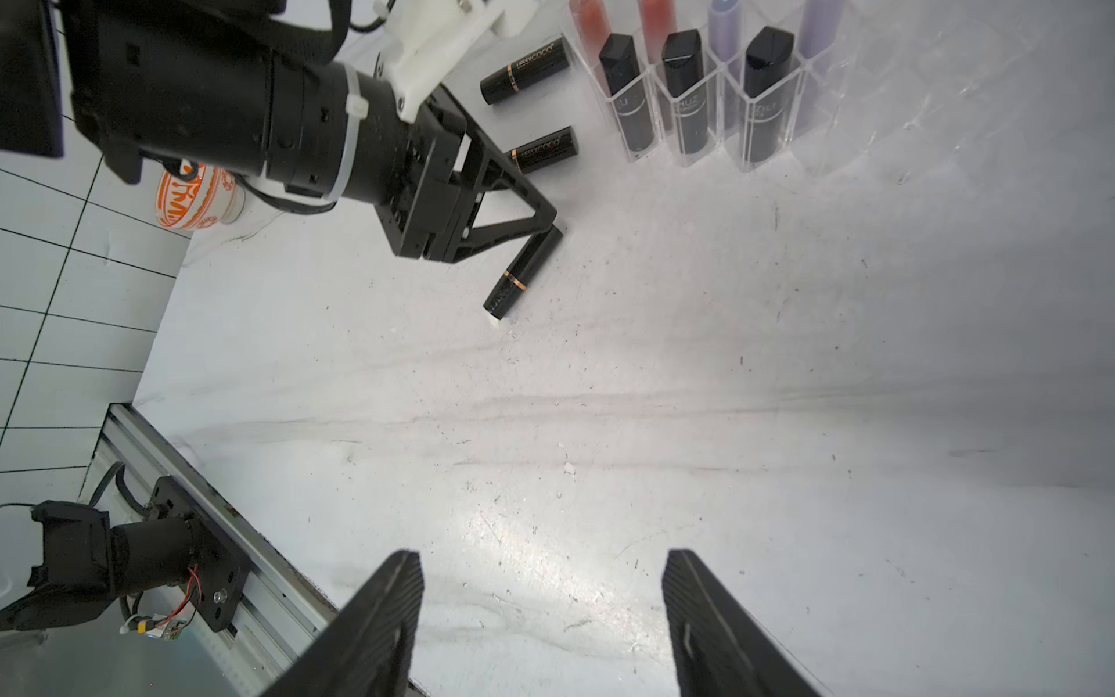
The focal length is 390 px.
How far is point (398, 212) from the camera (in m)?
0.196
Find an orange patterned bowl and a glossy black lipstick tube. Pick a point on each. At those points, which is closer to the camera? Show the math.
Orange patterned bowl: at (203, 201), depth ≈ 47.3 cm
Glossy black lipstick tube: at (543, 61), depth ≈ 32.5 cm
Depths: 32.5 < 47.3
Closer: glossy black lipstick tube
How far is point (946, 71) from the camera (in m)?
0.220
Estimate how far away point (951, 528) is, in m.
0.189
